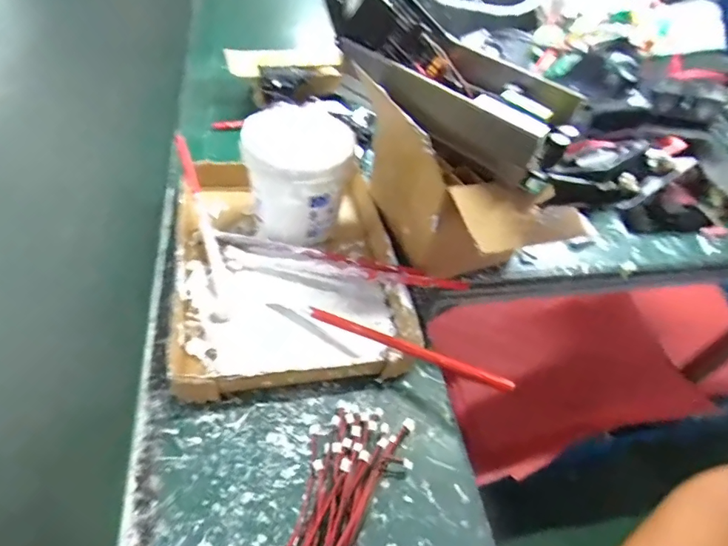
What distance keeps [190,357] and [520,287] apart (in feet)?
1.318

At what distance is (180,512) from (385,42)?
19.20 inches

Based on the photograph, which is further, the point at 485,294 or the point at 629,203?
the point at 485,294

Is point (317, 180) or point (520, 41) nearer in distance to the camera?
point (317, 180)

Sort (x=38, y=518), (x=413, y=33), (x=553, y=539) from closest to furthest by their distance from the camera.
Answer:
(x=38, y=518), (x=413, y=33), (x=553, y=539)

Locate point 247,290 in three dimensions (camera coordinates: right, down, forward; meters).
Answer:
(-0.125, 0.019, 0.501)

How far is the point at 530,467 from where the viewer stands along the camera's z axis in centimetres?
86.7

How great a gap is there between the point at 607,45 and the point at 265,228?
1.893ft

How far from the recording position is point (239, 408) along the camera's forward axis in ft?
1.393

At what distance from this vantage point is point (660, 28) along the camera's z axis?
653 millimetres

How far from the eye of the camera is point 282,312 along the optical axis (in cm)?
49.5

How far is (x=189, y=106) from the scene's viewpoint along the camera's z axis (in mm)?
709

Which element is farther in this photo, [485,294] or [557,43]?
[557,43]

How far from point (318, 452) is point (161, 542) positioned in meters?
0.134

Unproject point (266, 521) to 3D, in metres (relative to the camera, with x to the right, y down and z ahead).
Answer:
(-0.077, 0.197, 0.368)

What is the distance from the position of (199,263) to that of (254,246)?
0.064 meters

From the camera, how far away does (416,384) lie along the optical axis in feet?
1.517

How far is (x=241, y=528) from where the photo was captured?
1.190 feet

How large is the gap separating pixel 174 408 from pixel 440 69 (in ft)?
1.419

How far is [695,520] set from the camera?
0.351 meters

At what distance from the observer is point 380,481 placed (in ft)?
1.303

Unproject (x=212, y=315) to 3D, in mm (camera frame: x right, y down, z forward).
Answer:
(-154, 43, 475)

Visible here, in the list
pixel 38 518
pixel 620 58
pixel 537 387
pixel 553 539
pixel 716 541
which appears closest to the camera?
pixel 716 541
